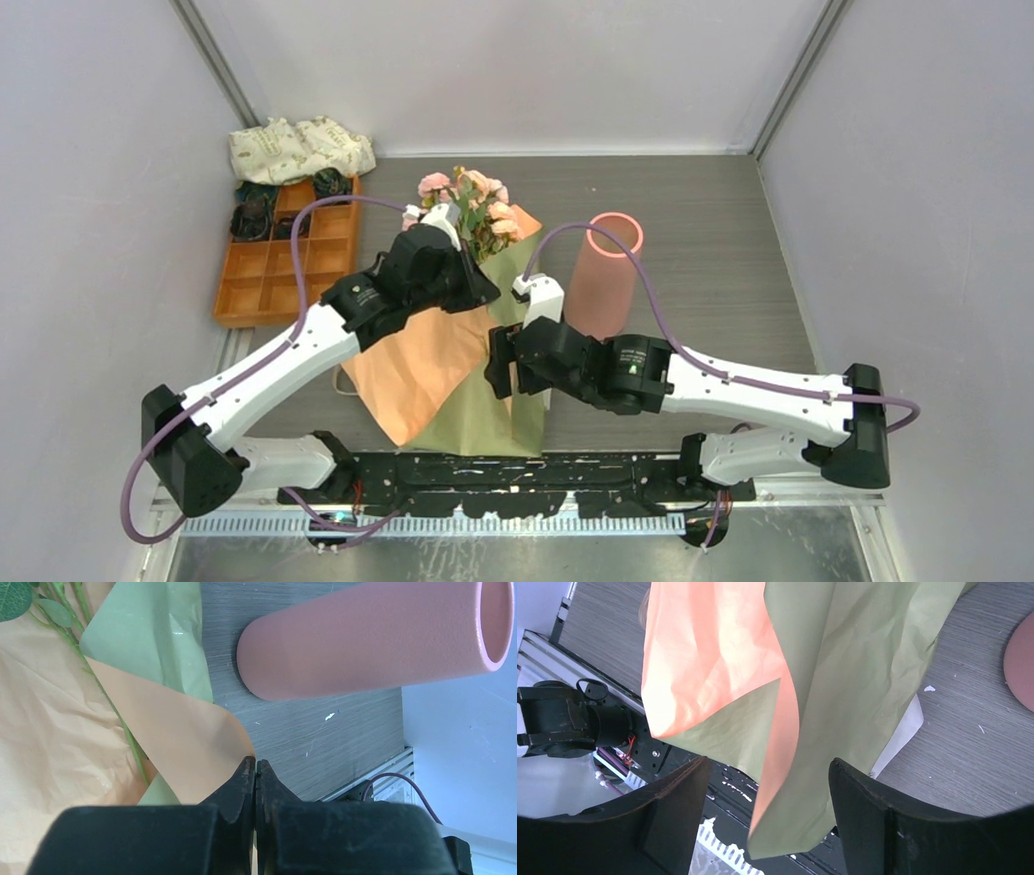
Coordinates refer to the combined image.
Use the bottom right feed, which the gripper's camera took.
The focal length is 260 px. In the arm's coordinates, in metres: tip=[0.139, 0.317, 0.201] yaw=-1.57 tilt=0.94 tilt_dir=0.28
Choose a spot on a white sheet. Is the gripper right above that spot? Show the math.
White sheet: pixel (907, 729)
Where the gripper would land: (823, 749)
Error right in the picture ≈ 0.091 m
Error up in the picture ≈ 0.023 m
Picture right, in the arm's axes = (cos(yaw), sin(yaw)) = (cos(-1.57), sin(-1.57)) = (0.001, -1.000)
Picture up, in the arm's axes = (-sin(yaw), cos(yaw)) = (1.000, 0.001)
Move = error right * picture right + error up * picture up = 0.091 * (0.001, -1.000) + 0.023 * (1.000, 0.001) = (0.023, -0.091) m
Goal = tip + move = (0.139, 0.317) + (0.023, -0.091) = (0.162, 0.226) m
Distance to move = sqrt(0.023^2 + (-0.091)^2) = 0.094 m
Lined up (within 0.02 m)? 0.094 >= 0.02, so no
